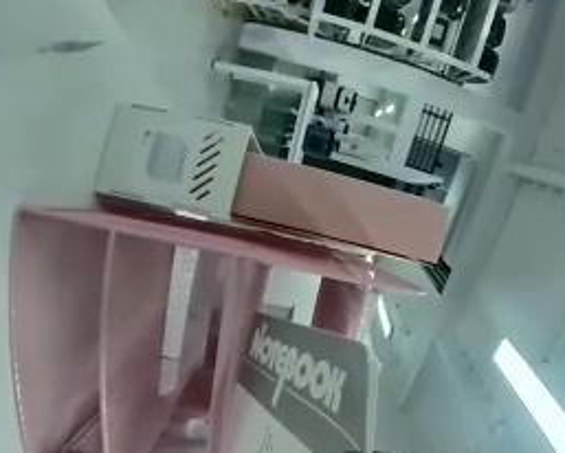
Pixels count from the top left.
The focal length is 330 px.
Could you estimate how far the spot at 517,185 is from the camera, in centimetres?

About 275 centimetres.

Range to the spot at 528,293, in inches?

About 87 inches.

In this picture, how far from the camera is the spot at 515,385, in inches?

About 61 inches.

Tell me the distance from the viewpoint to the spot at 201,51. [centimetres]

About 217 centimetres.

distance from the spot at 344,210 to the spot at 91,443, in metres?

About 0.34 metres.

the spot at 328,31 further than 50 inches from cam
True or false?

True.

